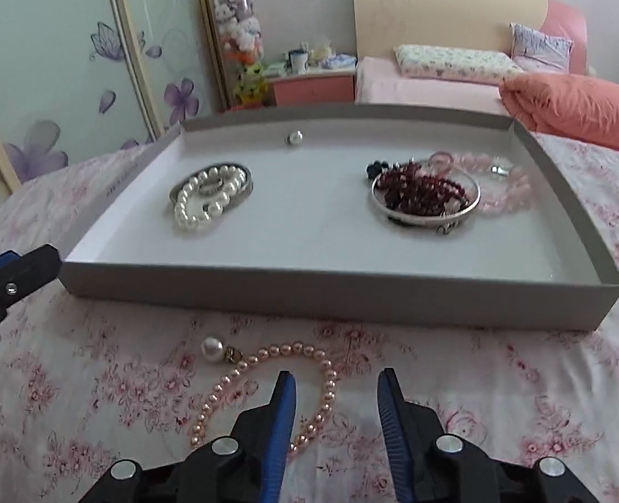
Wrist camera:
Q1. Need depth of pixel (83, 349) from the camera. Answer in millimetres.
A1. 166

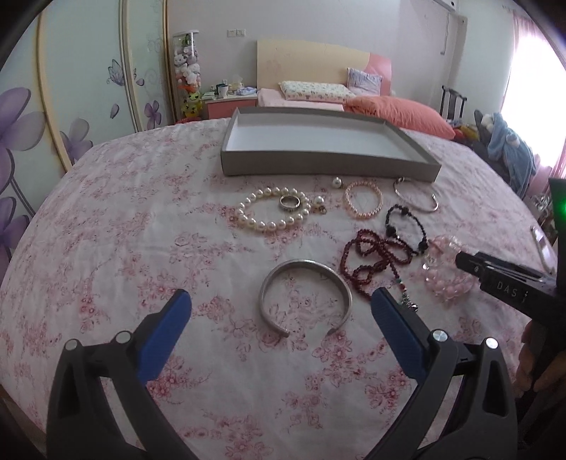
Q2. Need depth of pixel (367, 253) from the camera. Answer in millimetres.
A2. 185

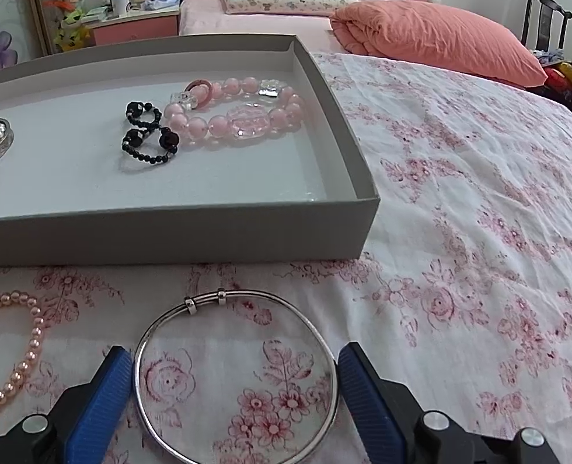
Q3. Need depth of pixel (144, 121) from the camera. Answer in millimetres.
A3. 218

